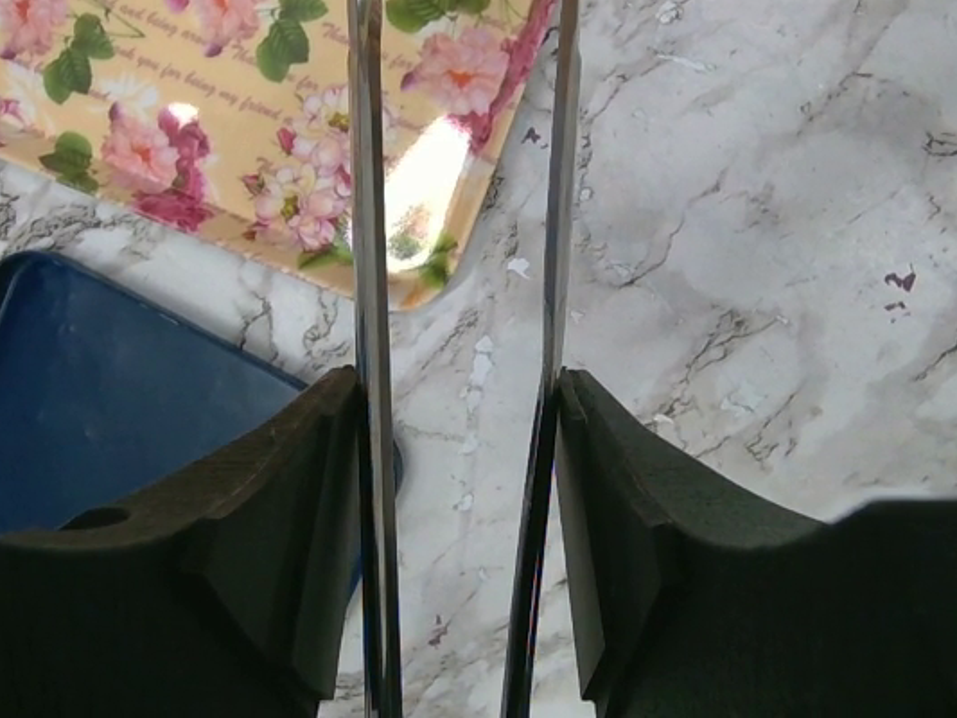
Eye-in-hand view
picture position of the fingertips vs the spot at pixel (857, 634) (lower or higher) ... higher
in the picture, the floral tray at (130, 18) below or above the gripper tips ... above
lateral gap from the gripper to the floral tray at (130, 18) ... 12.8cm to the left
